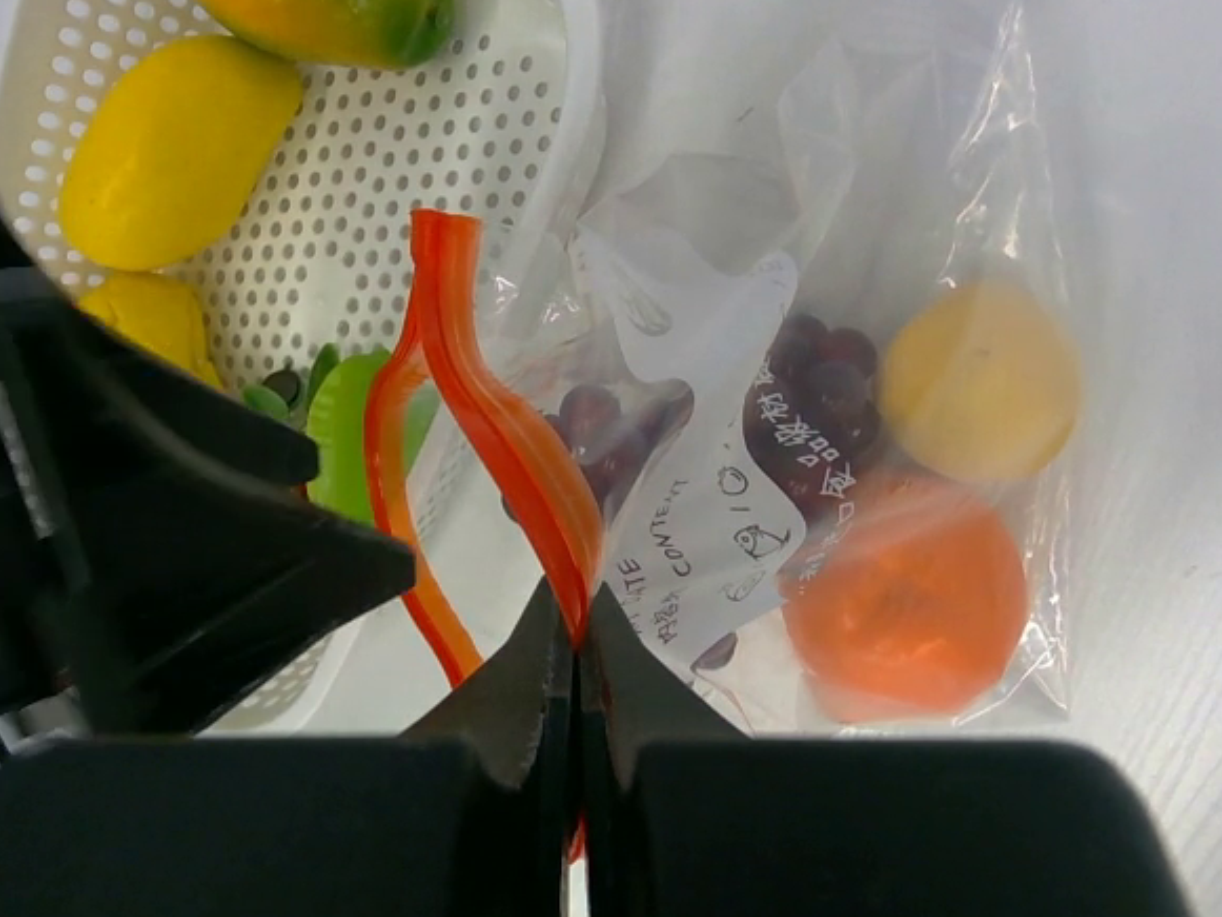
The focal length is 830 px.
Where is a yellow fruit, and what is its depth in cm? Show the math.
Location: (181, 139)
Opposite edges: (112, 265), (235, 40)
Apparent size = √((235 − 112)² + (265 − 40)²) = 256 px
Actual size ≈ 10.8 cm
Distance = focal length × actual size ÷ apparent size = 830 × 10.8 ÷ 256 = 35.0 cm
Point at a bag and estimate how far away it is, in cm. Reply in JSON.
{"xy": [783, 413], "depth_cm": 27.5}
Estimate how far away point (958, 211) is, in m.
0.290
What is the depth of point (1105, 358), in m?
0.283
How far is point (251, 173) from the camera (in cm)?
36.2
